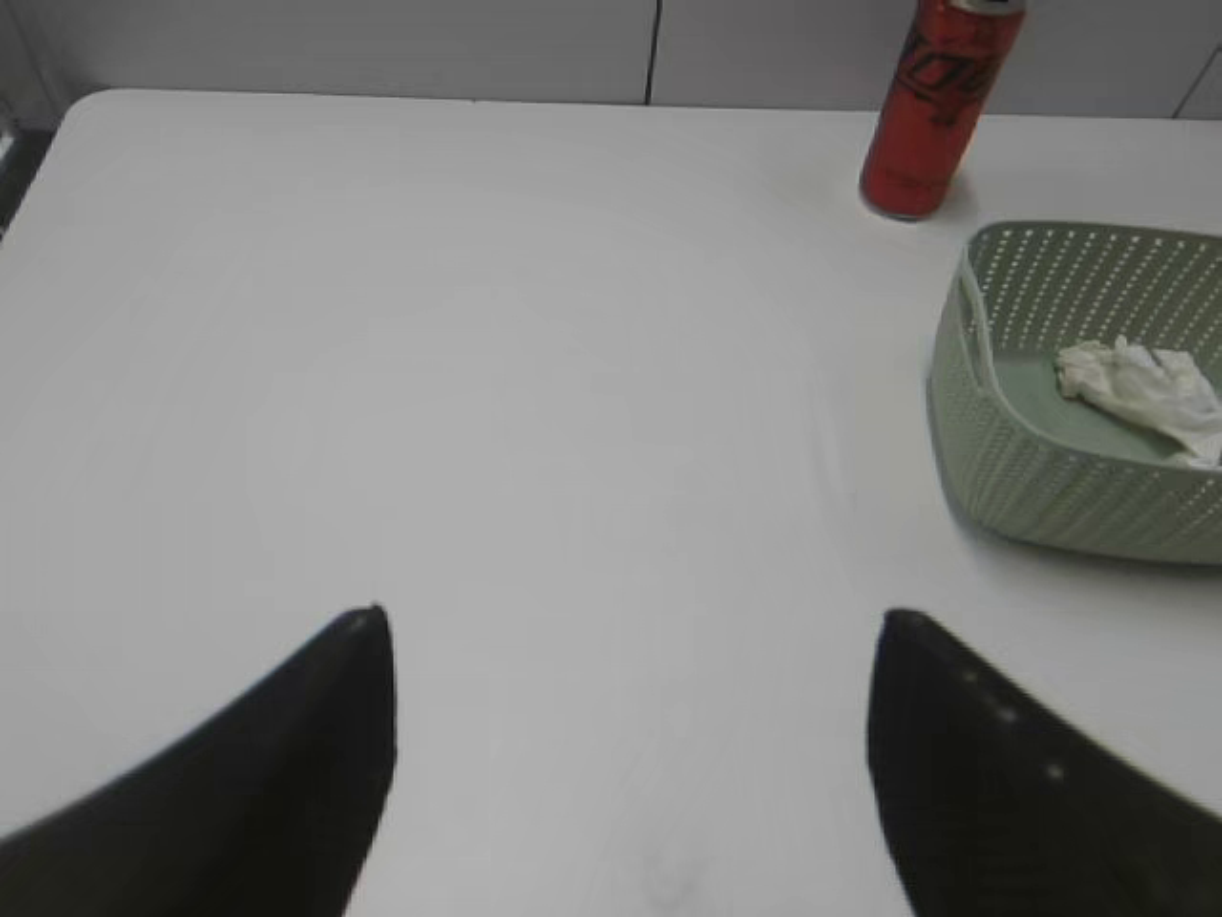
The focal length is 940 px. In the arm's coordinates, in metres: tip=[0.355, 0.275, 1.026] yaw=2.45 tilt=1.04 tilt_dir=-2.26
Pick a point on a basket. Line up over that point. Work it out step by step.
Basket: pixel (1037, 467)
Going straight down, the gripper lands: below the image
Offset right in the image ≈ 0.174 m
Offset up in the image ≈ 0.185 m
Image right, in the arm's axes = (cos(yaw), sin(yaw)) = (cos(2.45), sin(2.45)) = (-0.770, 0.638)
Image up, in the arm's axes = (-sin(yaw), cos(yaw)) = (-0.638, -0.770)
Move = offset right × image right + offset up × image up = 0.174 × (-0.770, 0.638) + 0.185 × (-0.638, -0.770) = (-0.252, -0.031) m
New position = tip + move = (0.355, 0.275) + (-0.252, -0.031) = (0.103, 0.244) m
Distance to move = √((-0.252)² + (-0.031)²) = 0.254 m
Already lined up (within 0.02 m)? 0.254 ≥ 0.02, so no
